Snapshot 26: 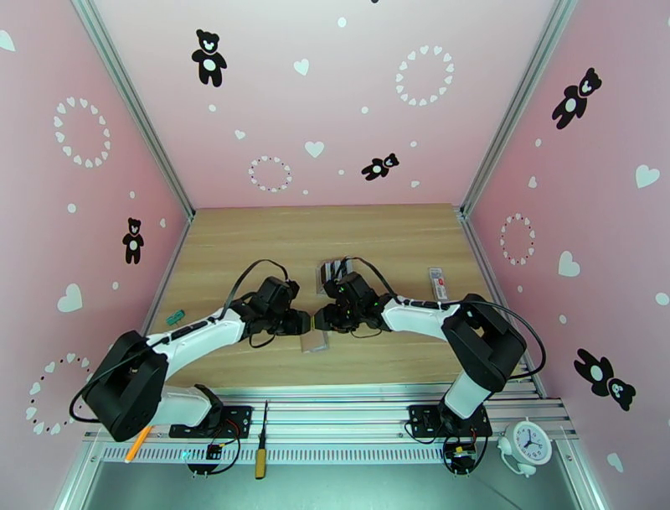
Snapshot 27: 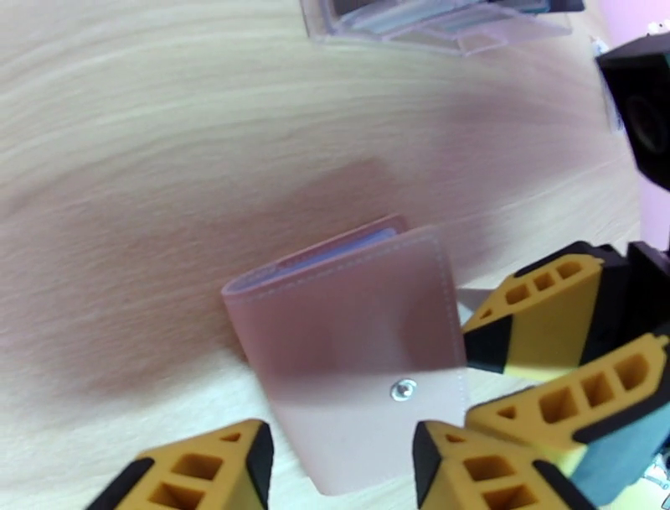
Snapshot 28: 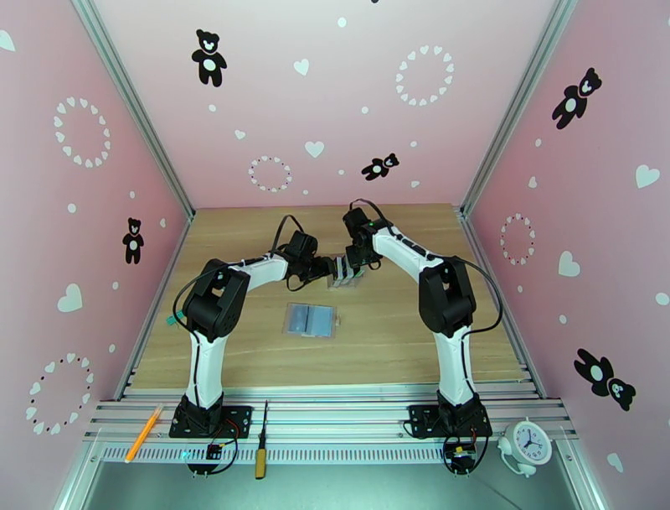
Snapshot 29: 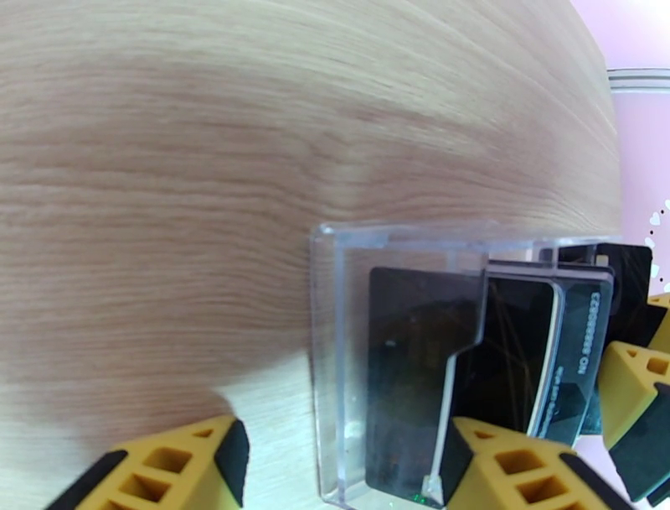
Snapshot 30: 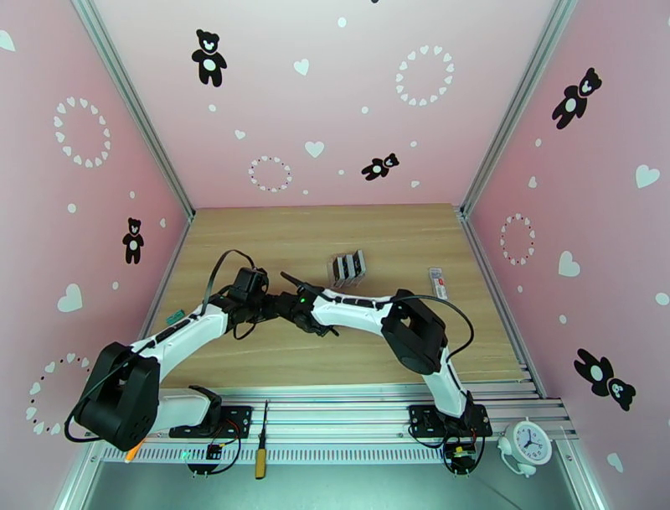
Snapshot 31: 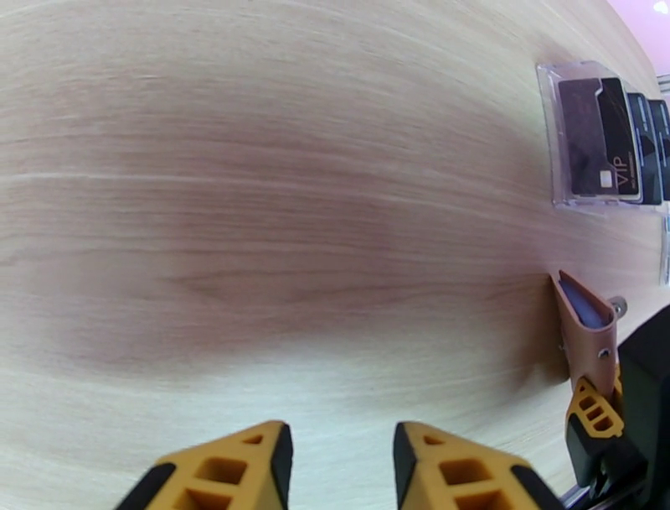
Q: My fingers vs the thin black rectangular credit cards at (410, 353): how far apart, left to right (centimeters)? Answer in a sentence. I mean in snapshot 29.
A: It's 1.9 centimeters to the right.
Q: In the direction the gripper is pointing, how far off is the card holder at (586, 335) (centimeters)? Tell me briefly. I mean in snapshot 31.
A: Around 5.1 centimeters forward.
